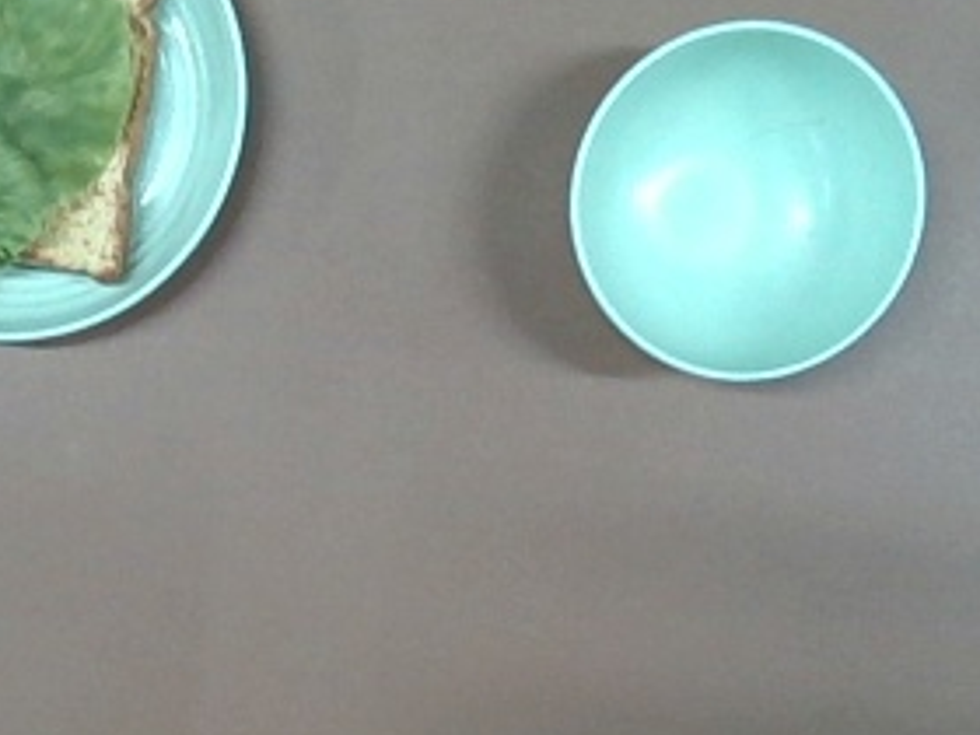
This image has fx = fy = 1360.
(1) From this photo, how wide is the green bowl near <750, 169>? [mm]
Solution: Close to 135 mm.
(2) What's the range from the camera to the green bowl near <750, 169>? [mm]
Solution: 557 mm or so.
